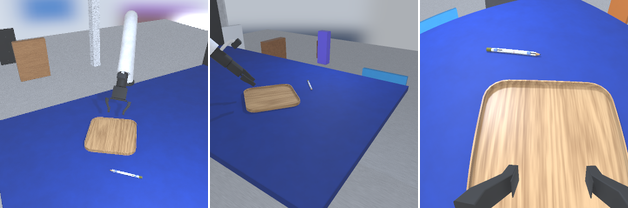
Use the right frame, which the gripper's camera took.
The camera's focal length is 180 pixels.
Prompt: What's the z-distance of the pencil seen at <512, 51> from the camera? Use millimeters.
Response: It's 396 mm away.

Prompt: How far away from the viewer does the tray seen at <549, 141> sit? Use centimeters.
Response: 26.4 cm or so.

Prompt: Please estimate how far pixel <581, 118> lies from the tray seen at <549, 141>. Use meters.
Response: Just about 0.070 m.

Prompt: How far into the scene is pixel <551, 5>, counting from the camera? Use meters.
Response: Around 0.593 m.

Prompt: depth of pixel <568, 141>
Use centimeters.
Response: It's about 26.3 cm away.

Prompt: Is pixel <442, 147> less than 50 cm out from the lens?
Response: yes

